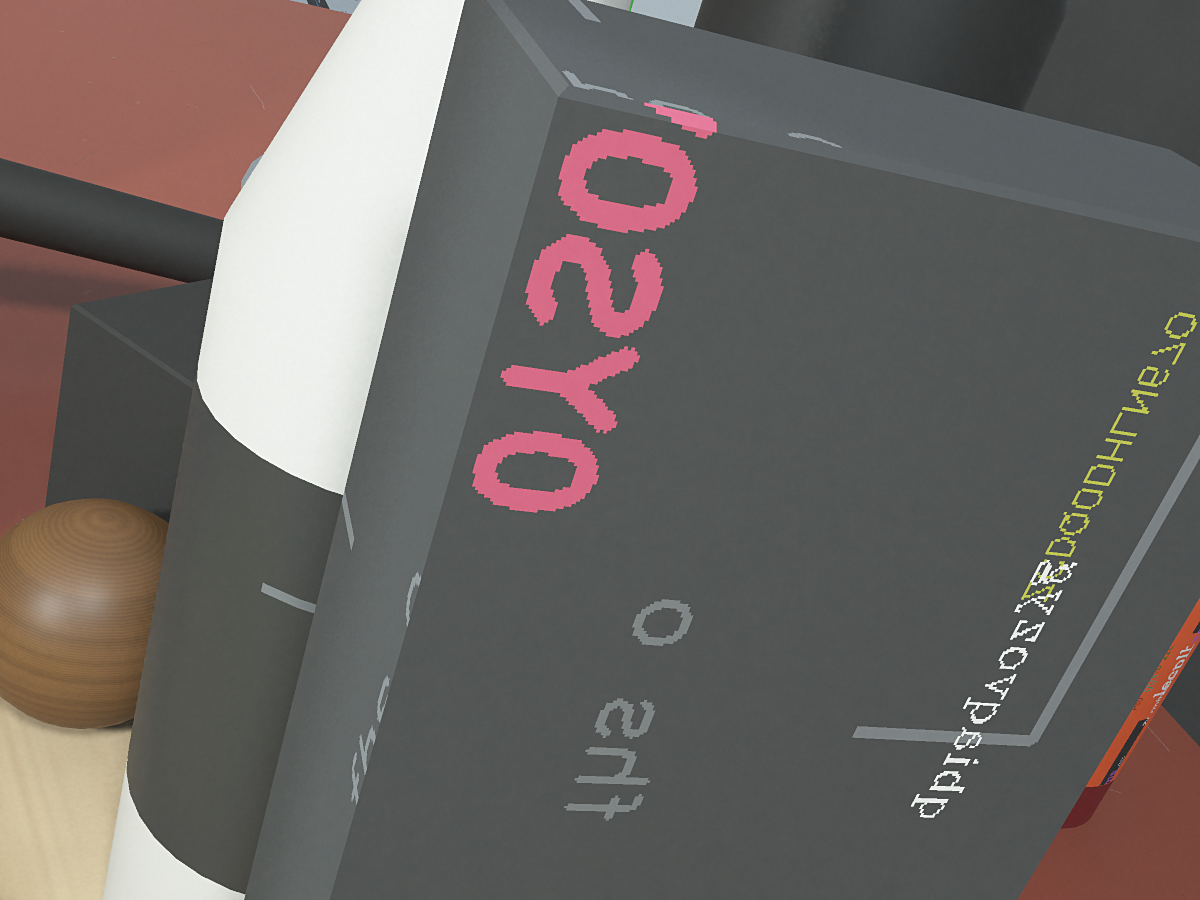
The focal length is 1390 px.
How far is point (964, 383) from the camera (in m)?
0.124
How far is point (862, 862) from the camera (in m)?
0.157
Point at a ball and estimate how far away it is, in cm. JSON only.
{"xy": [78, 610], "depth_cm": 26.5}
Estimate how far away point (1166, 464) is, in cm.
13.6
